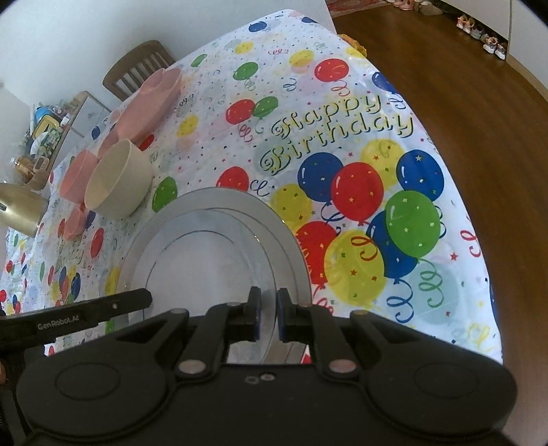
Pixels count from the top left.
Pixel (441, 264) appears at a camera distance of 15.0 cm.
Between pixel (146, 154) and pixel (346, 94), the more distant from the lens is pixel (146, 154).
Depth comparison of pixel (228, 297) and pixel (238, 23): the farther is pixel (238, 23).
The segment joining pixel (441, 264) and pixel (228, 297) has a length of 15.3 cm.
A string stretched from pixel (346, 94) to pixel (225, 267) would measure 21.9 cm.
Along the camera's viewing axis, pixel (357, 83) is 23.9 cm out.
Along the camera's viewing axis, pixel (225, 267) is 17.7 cm out.
